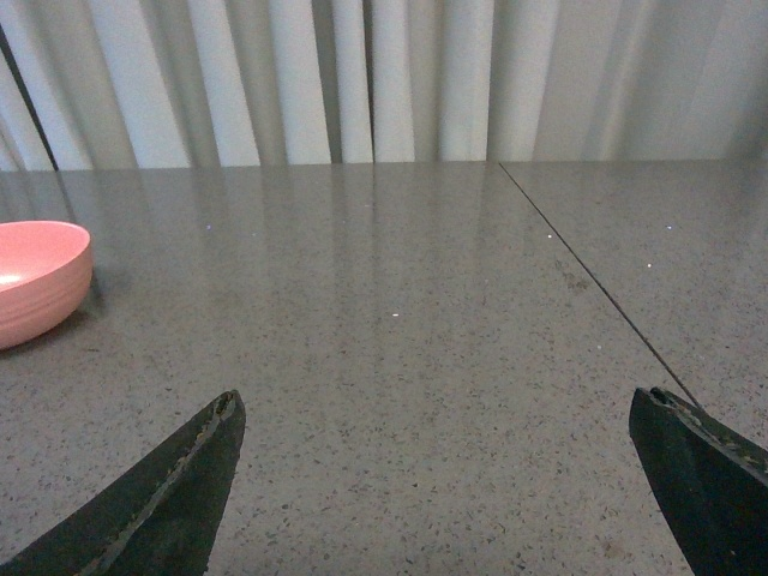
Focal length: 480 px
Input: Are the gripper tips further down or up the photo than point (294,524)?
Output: up
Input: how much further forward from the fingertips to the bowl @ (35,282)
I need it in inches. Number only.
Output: 7.0
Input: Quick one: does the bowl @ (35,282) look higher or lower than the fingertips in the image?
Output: higher
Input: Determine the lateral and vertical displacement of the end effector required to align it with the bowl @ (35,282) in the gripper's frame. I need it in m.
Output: left 0.223, down 0.070
